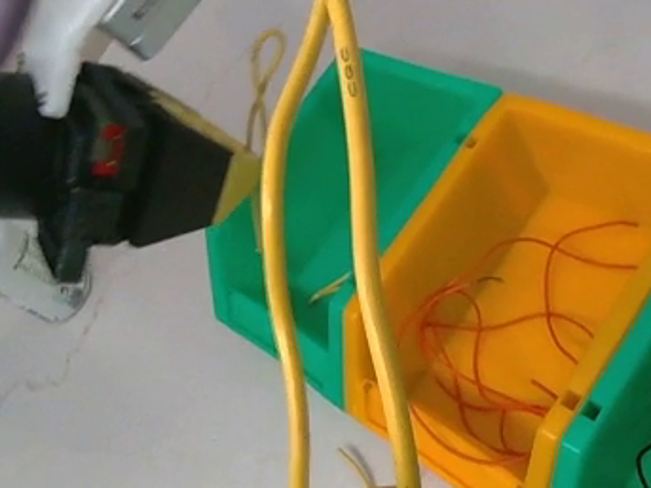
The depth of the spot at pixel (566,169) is 38.1 centimetres.
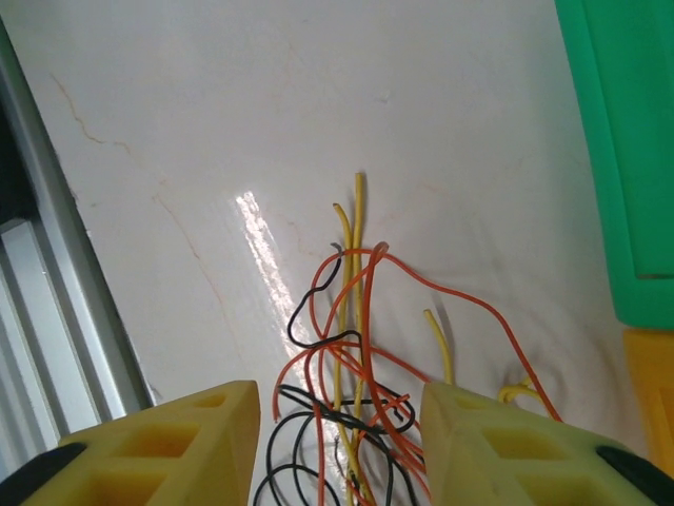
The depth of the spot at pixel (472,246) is 16.8 centimetres.
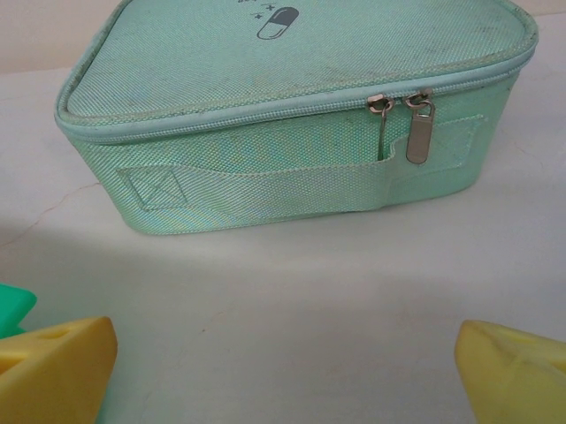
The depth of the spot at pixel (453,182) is 20.7 centimetres.
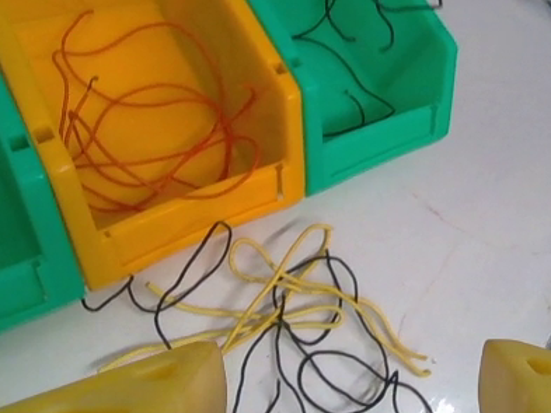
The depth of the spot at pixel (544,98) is 45.4 centimetres.
